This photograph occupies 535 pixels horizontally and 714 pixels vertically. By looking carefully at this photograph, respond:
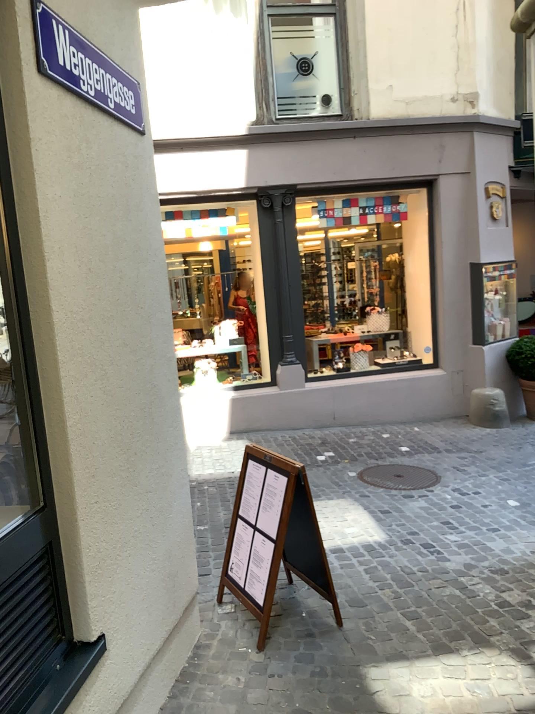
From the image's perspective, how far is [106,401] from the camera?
6.59ft

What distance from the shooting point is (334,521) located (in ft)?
13.9

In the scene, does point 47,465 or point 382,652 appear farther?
point 382,652

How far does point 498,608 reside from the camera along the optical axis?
9.78 feet

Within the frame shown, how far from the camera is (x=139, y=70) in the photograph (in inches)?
97.9

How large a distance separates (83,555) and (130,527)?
0.35 m

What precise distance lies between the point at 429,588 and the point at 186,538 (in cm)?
138

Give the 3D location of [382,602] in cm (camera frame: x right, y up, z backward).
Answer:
(59, -128, -310)

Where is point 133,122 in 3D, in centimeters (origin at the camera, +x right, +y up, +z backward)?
(-54, 92, -238)

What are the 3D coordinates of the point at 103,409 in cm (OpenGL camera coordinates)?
(-55, -18, -198)

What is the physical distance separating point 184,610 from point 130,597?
771mm

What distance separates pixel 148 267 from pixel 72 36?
0.86 m

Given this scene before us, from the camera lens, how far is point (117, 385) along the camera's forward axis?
2109mm

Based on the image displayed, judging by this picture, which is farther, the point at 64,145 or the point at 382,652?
the point at 382,652

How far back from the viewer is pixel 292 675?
2525mm

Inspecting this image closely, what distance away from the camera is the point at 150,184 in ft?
8.26

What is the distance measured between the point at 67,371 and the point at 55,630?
75cm

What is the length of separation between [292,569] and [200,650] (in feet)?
1.81

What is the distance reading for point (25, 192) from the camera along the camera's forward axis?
5.40ft

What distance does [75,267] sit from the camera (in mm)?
1842
